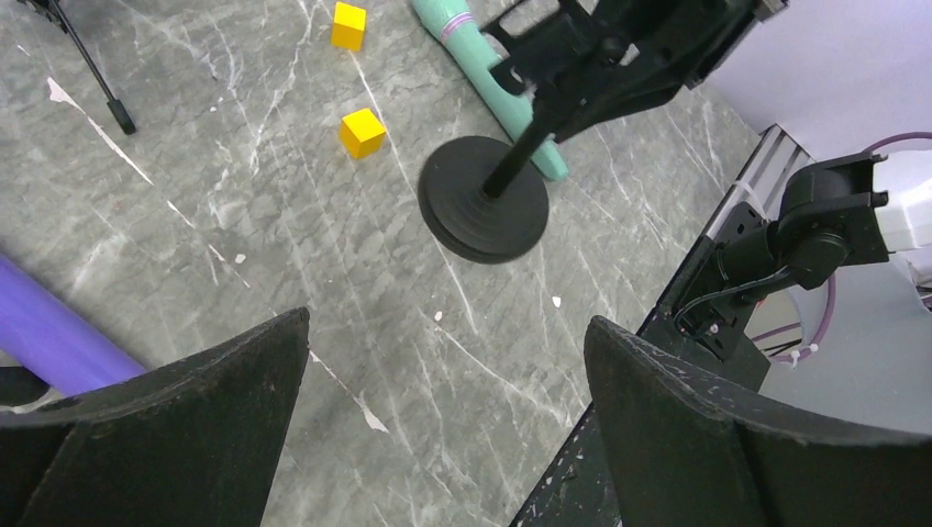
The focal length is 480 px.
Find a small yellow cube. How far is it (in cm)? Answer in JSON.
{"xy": [361, 129], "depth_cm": 36.1}
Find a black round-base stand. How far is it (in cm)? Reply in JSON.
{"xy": [487, 219], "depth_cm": 38.6}
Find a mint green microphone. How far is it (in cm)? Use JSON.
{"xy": [447, 22], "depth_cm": 43.0}
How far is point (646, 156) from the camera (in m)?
0.516
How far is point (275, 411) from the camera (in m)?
0.125
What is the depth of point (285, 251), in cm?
33.0
